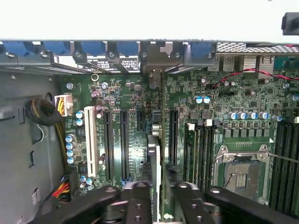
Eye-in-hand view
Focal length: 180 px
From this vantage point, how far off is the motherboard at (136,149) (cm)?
23.6

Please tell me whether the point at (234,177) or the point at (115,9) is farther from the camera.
point at (234,177)

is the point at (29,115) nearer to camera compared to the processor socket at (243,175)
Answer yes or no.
yes

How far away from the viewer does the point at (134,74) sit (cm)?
22.2

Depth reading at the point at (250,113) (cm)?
23.2

